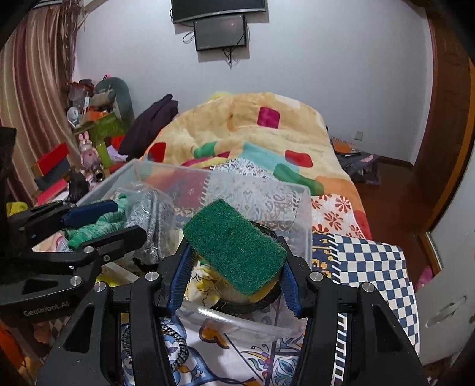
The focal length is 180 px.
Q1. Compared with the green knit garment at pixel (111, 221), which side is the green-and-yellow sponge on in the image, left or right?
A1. right

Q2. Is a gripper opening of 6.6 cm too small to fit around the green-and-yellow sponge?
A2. no

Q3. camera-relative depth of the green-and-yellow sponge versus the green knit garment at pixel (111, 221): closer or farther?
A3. closer

